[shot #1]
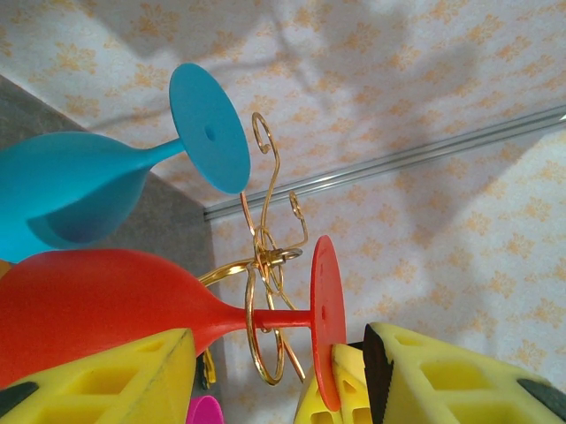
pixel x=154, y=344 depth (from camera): 8 cm
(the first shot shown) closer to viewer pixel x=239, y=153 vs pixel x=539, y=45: pixel x=239, y=153
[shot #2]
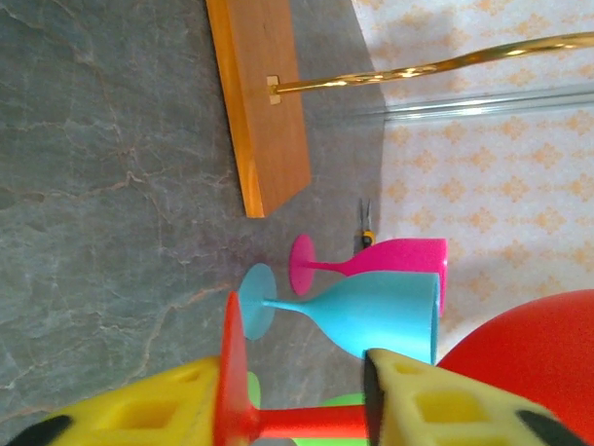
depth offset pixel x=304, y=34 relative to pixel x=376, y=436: 39 cm
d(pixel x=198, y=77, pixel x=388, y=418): 28 cm
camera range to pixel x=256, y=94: 33 cm
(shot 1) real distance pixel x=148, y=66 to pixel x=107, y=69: 5 cm
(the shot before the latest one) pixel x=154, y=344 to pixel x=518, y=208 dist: 90 cm
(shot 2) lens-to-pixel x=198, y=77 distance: 29 cm
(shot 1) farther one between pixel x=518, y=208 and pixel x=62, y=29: pixel x=518, y=208
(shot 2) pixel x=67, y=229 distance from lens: 20 cm
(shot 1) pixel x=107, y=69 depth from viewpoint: 48 cm
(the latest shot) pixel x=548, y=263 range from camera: 76 cm
